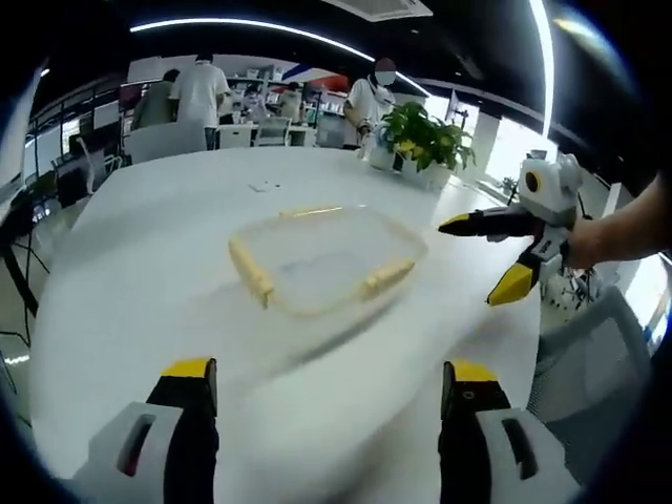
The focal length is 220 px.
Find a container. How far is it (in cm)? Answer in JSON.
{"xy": [320, 270], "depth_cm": 27.0}
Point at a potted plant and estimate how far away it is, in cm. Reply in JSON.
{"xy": [433, 151], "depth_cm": 68.3}
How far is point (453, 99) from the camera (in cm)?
153.3
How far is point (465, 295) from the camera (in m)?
0.283
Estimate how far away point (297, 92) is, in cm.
371.1
